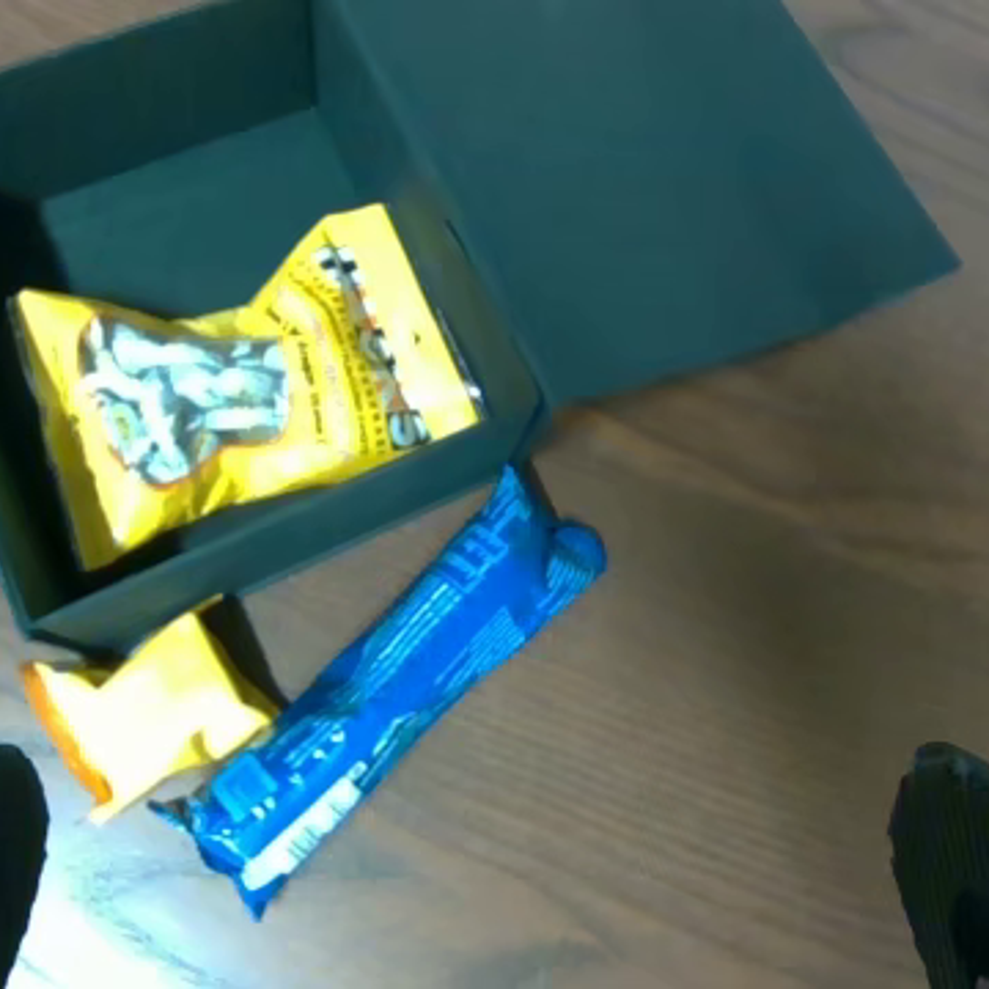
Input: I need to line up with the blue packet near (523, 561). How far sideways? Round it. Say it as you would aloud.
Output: Two centimetres to the right.
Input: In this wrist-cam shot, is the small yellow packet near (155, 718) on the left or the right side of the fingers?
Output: Left.
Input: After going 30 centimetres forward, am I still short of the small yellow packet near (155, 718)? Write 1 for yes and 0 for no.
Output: 0
